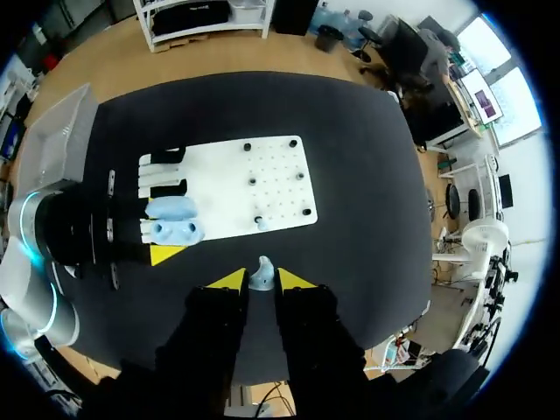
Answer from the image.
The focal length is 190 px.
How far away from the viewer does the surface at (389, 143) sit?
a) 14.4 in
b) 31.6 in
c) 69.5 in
a

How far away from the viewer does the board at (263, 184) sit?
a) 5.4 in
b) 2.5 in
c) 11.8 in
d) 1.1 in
c

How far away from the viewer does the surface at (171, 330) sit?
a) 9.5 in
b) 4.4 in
a

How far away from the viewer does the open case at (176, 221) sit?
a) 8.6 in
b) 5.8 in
b

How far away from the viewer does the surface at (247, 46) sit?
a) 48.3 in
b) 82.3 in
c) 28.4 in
a

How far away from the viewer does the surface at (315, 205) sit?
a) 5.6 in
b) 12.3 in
b

